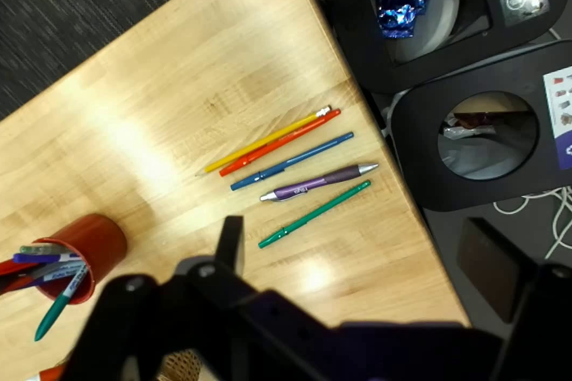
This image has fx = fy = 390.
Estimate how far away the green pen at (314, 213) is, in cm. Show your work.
Real span ≈ 15.4 cm
Edges: (258, 246), (370, 181)
Span in pixels = √((370 − 258)² + (246 − 181)²) = 129 px
Depth = focal length × real span ÷ span in pixels = 390 × 15.4 ÷ 129 = 46.6 cm
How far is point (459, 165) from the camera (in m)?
0.906
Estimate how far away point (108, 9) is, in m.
1.439
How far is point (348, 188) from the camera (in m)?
0.437
